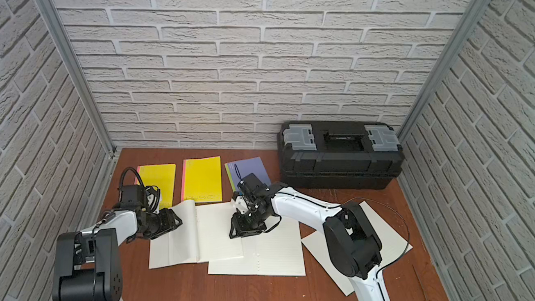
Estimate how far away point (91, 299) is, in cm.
47.5
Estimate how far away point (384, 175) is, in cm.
102.4
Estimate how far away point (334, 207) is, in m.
0.624
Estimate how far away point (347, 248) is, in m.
0.574
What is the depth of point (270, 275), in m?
0.902
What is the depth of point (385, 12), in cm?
85.7
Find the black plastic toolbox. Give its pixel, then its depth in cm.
(313, 154), 98.7 cm
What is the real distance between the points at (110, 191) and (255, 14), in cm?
78.3
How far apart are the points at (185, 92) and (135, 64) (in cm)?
18.5
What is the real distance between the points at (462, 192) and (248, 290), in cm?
70.3
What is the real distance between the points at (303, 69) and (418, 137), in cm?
51.2
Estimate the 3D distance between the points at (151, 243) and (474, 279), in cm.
96.1
